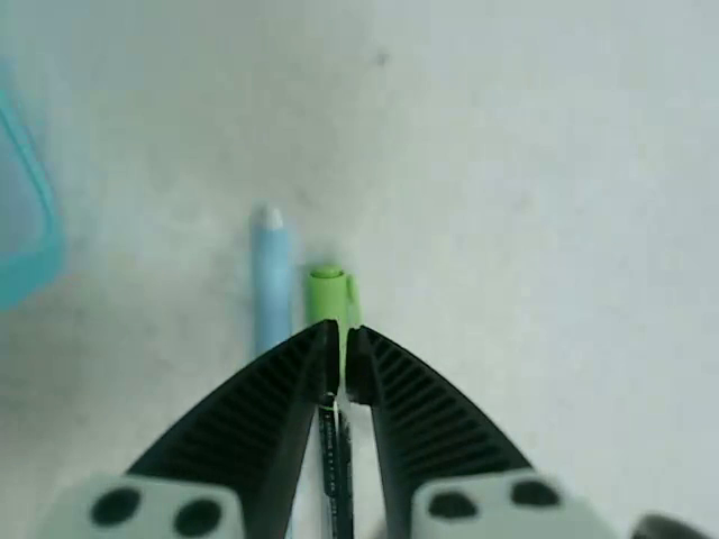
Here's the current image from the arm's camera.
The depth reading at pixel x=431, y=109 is 148 mm.
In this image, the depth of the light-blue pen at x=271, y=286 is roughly 154 mm.
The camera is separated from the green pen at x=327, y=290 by 151 mm.
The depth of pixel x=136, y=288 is 153 mm.
